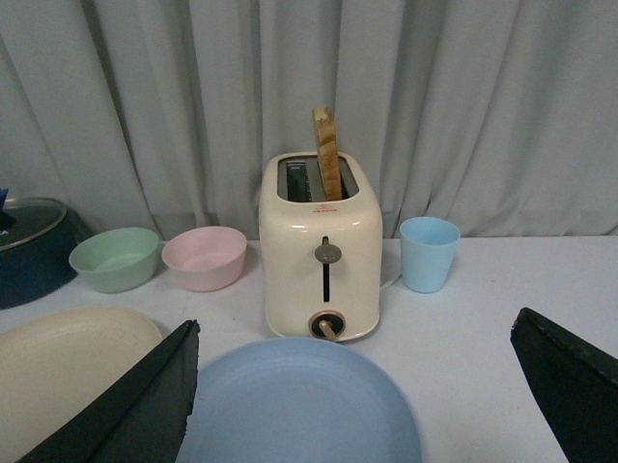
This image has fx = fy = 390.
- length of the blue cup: 10.2cm
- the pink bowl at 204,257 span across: 10.7cm
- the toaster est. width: 12.0cm
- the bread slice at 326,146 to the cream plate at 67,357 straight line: 36.8cm
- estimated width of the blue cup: 6.7cm
